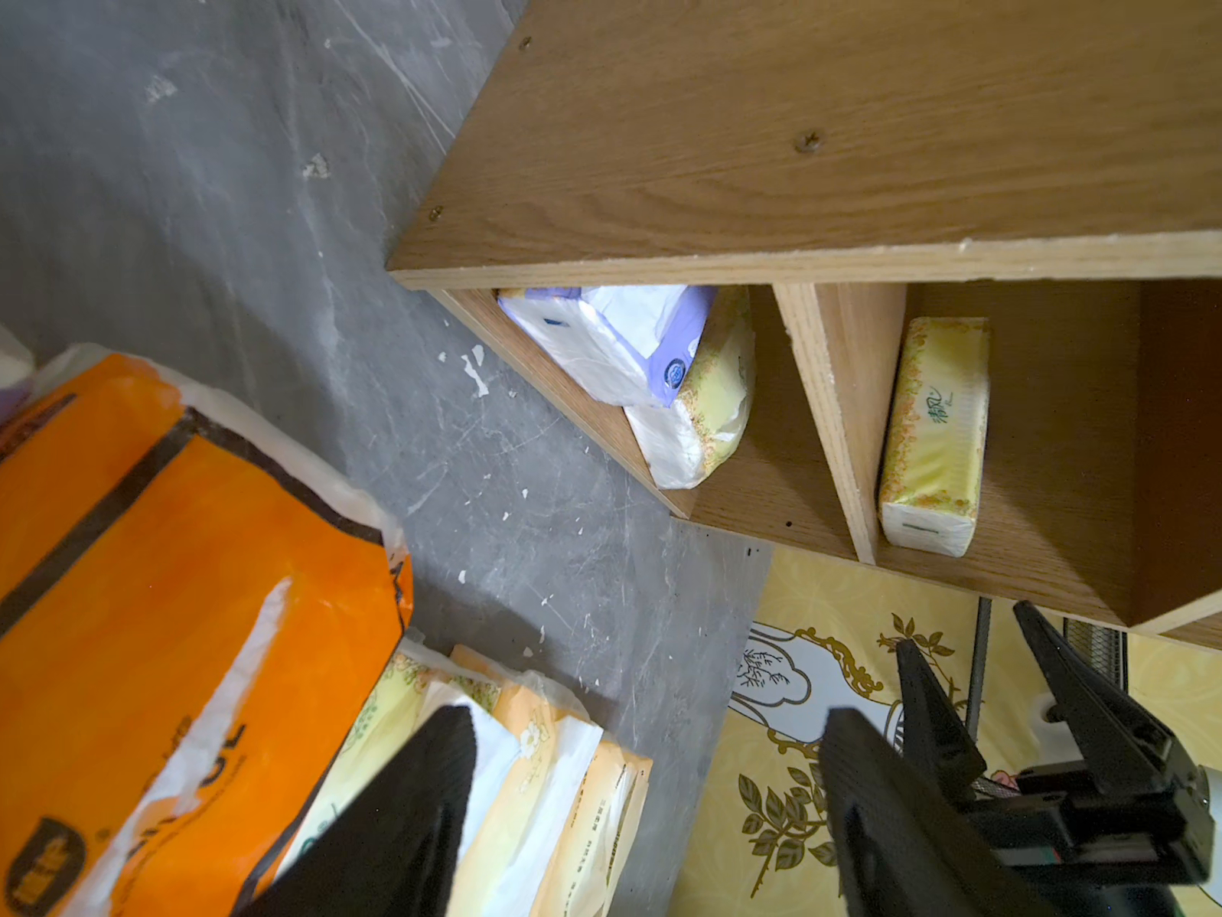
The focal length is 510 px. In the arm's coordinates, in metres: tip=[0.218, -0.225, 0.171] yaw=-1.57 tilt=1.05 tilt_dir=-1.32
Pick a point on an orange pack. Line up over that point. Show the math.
Orange pack: pixel (158, 582)
Where the gripper would land: (355, 598)
Offset right in the image ~ -0.038 m
Offset up in the image ~ 0.023 m
Image right, in the arm's axes = (cos(yaw), sin(yaw)) = (cos(-1.57), sin(-1.57)) = (0.001, -1.000)
Image up, in the arm's axes = (-sin(yaw), cos(yaw)) = (1.000, 0.001)
Move = offset right * image right + offset up * image up = -0.038 * (0.001, -1.000) + 0.023 * (1.000, 0.001) = (0.023, 0.038) m
Goal = tip + move = (0.218, -0.225) + (0.023, 0.038) = (0.241, -0.187) m
Length of the move = sqrt(0.023**2 + 0.038**2) = 0.044 m
Lined up before moving (within 0.02 m)? 0.044 >= 0.02, so no
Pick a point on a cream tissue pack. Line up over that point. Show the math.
Cream tissue pack: pixel (938, 416)
Where the gripper would land: (355, 598)
Offset right in the image ~ 0.286 m
Offset up in the image ~ 0.011 m
Image right, in the arm's axes = (cos(yaw), sin(yaw)) = (cos(-1.57), sin(-1.57)) = (0.001, -1.000)
Image up, in the arm's axes = (-sin(yaw), cos(yaw)) = (1.000, 0.001)
Move = offset right * image right + offset up * image up = 0.286 * (0.001, -1.000) + 0.011 * (1.000, 0.001) = (0.011, -0.286) m
Goal = tip + move = (0.218, -0.225) + (0.011, -0.286) = (0.229, -0.511) m
Length of the move = sqrt(0.011**2 + (-0.286)**2) = 0.286 m
Lined up before moving (within 0.02 m)? 0.286 >= 0.02, so no
